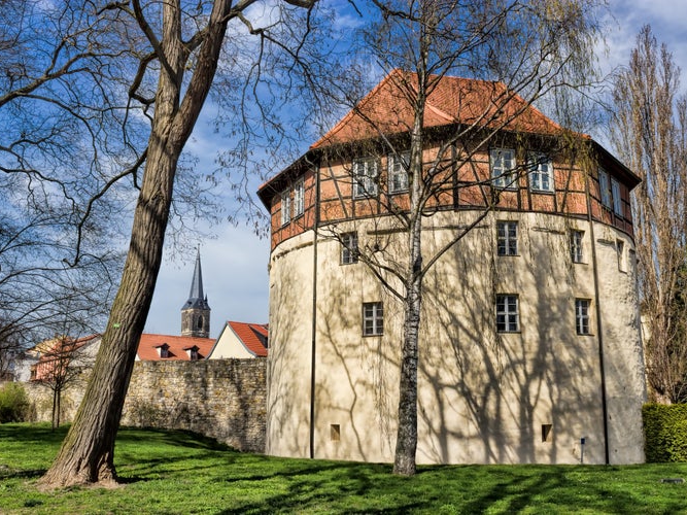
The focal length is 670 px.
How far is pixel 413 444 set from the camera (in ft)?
34.9

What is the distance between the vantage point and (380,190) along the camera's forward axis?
11.9 meters

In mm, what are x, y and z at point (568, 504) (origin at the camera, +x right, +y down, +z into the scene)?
(2695, 2960, 7945)

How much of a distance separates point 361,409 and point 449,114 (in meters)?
7.48

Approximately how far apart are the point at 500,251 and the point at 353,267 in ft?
11.9

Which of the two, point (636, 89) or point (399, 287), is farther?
point (636, 89)

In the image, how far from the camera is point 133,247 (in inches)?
316

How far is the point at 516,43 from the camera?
34.1 ft

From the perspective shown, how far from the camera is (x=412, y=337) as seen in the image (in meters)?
10.7

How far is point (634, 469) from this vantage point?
12.1m

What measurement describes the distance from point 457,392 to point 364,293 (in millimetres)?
3307

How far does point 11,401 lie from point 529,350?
90.2 ft

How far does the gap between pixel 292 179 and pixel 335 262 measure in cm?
343

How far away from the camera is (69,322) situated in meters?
13.6

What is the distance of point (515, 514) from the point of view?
7.25m

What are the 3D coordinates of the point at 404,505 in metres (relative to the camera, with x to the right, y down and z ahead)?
(0.69, 2.81, 7.56)

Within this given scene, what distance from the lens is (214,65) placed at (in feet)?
28.8

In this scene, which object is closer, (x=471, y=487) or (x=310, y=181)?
(x=471, y=487)

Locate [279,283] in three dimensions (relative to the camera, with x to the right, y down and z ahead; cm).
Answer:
(-183, 75, 1916)

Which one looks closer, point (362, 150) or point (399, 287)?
point (362, 150)

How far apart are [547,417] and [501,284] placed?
3273 millimetres

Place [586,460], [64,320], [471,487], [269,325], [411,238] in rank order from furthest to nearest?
[269,325] → [586,460] → [64,320] → [411,238] → [471,487]

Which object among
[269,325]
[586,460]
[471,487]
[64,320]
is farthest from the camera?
[269,325]
